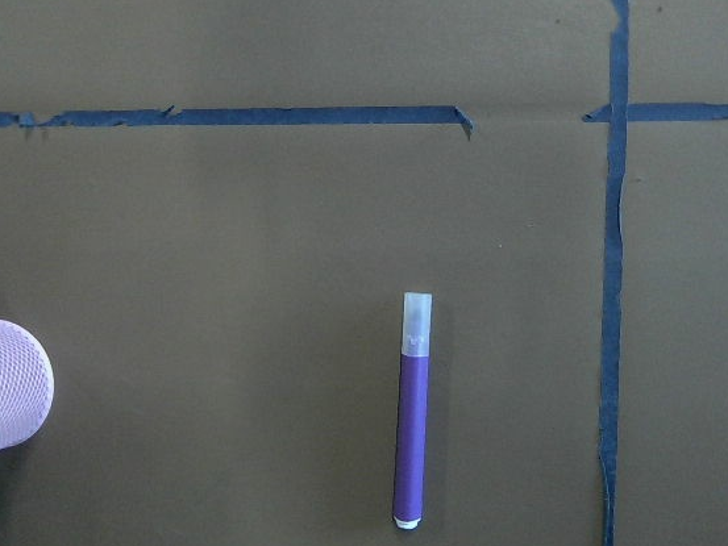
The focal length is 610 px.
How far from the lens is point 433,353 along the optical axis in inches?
13.90

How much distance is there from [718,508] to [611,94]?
0.23 m

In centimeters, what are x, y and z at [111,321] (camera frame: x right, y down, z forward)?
(-15.7, 3.0, 38.4)

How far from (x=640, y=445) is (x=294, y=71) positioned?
292mm

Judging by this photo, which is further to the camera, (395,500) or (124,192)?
(124,192)

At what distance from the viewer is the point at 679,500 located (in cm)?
33.3

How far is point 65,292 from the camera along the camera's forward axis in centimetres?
38.8

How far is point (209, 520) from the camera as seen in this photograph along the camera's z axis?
0.38 m

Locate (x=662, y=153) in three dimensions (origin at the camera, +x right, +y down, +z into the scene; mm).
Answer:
(165, -66, 332)

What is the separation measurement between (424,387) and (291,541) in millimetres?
125

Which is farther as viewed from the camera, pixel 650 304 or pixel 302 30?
pixel 302 30

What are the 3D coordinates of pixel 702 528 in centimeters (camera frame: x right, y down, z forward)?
(18.5, 14.0, 33.2)

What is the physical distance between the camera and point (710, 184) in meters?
0.33

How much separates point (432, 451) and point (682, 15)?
283 mm

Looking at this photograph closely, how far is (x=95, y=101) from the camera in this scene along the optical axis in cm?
38.3

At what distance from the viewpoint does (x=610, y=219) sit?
337mm

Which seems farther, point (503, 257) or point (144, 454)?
point (144, 454)

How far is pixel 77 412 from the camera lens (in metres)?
0.39

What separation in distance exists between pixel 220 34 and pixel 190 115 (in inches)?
2.05

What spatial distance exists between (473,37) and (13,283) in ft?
1.06

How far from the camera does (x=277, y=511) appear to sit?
0.37m
